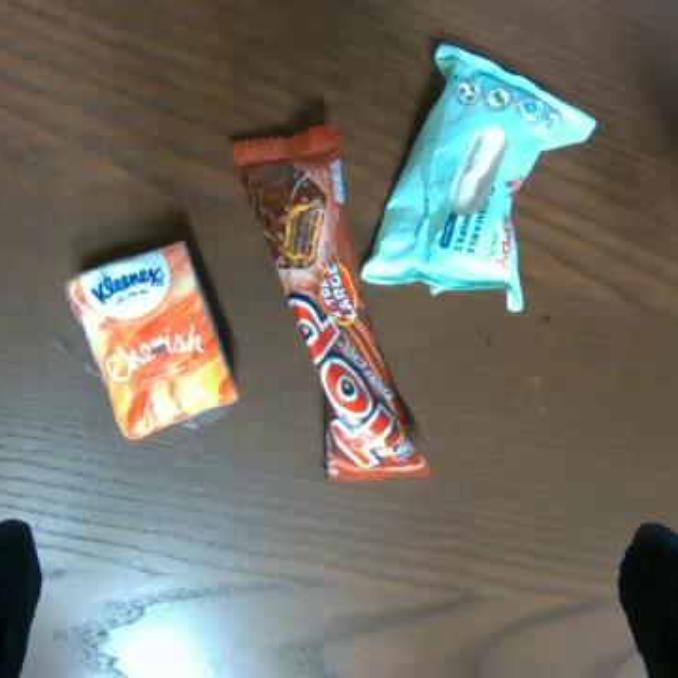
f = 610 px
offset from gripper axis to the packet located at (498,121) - right 7.8 centimetres / up 3.9 centimetres
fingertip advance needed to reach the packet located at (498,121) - 22.8 centimetres
